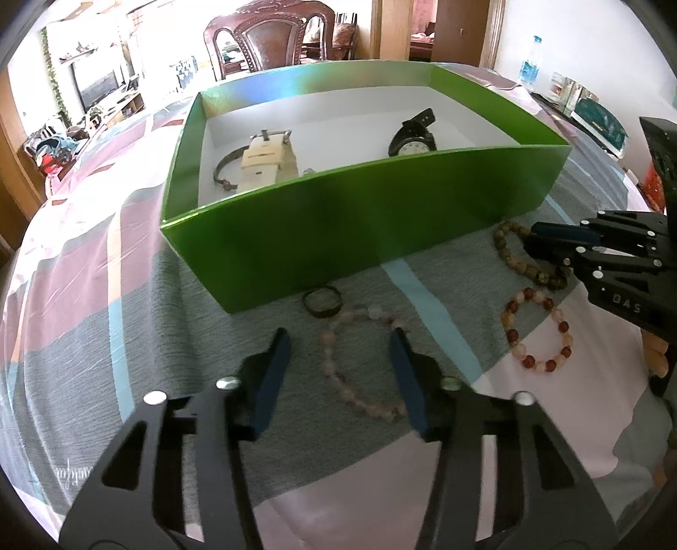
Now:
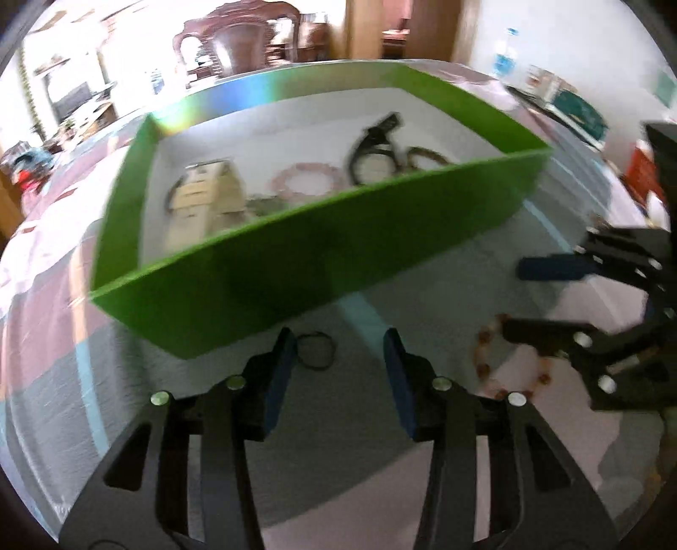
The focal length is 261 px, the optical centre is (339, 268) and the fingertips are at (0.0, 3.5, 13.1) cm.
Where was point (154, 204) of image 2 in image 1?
[204, 176]
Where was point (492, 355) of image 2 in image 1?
[519, 323]
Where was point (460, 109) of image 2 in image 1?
[487, 108]
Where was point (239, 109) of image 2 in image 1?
[282, 97]
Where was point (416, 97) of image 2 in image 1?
[446, 95]
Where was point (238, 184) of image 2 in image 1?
[294, 158]
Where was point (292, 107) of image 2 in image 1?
[331, 99]
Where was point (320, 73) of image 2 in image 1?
[356, 70]
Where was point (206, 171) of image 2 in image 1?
[269, 139]
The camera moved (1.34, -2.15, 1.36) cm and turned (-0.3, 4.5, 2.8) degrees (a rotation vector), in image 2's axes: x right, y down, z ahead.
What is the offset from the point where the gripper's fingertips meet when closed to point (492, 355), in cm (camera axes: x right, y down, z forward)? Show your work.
Match in image 1: (519, 323)
Lens distortion: too large to triangulate
Depth by eye ≈ 12.3 cm
Right of the camera ≈ 8.6 cm
Down from the camera ≈ 4.9 cm
Offset = (right, down, depth) − fingertips = (8.6, 4.9, 12.3) − (0.0, 3.5, 13.1) = (8.6, 1.4, -0.8) cm
Between the fingers? no
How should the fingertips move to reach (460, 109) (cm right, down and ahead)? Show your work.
Match in image 1: (487, 108)
Lens distortion: too large to triangulate
Depth by eye ≈ 19.3 cm
Right of the camera ≈ 11.3 cm
Down from the camera ≈ -15.0 cm
Offset = (right, down, depth) − fingertips = (11.3, -15.0, 19.3) − (0.0, 3.5, 13.1) = (11.3, -18.5, 6.2) cm
Between the fingers? no
